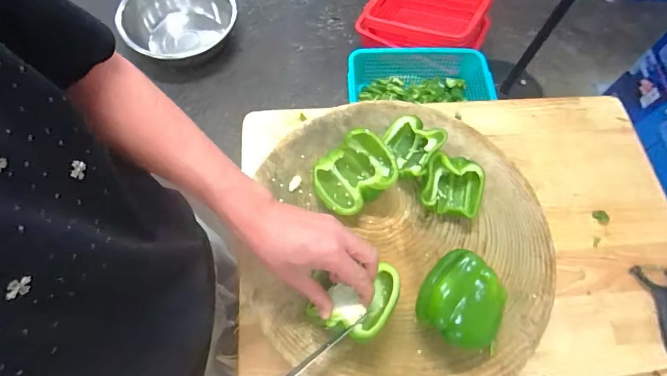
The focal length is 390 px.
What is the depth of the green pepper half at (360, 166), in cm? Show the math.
Edge pixels: (320, 201), (386, 145)
Physical span ~ 11.4 cm
Span in pixels = sqrt((386 - 320)**2 + (201 - 145)**2) = 87 px
Distance = focal length * physical span / span in pixels = 390 * 11.4 / 87 = 51.1 cm
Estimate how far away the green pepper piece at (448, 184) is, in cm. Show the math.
Edge pixels: (422, 178), (483, 193)
Physical span ~ 8.4 cm
Span in pixels = sqrt((483 - 422)**2 + (193 - 178)**2) = 63 px
Distance = focal length * physical span / span in pixels = 390 * 8.4 / 63 = 52.0 cm
